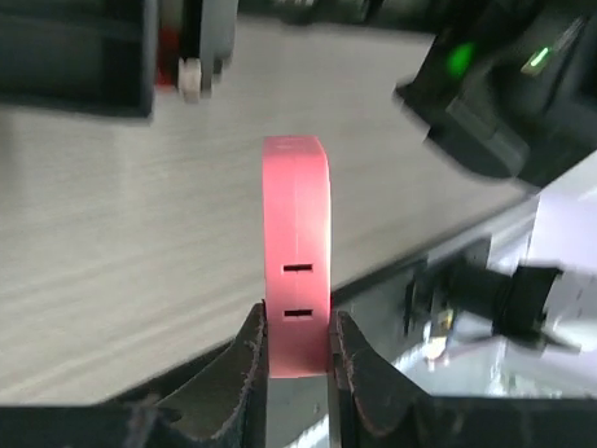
Query: Measure pixel (16, 187) to pixel (5, 9), straight line. [millimeters] No need to be exact.
Result: 102 mm
Query: So how far away from us is pixel (504, 351) in this picture (millimeters)? No need to be exact.
Result: 894 mm
Query: Estimate the depth separation of pixel (16, 187) relative to pixel (545, 42). [millimeters] No need to be exact.
Result: 34 mm
Query: distance from camera to pixel (5, 9) (millimeters)? No need to be exact.
Result: 124 mm
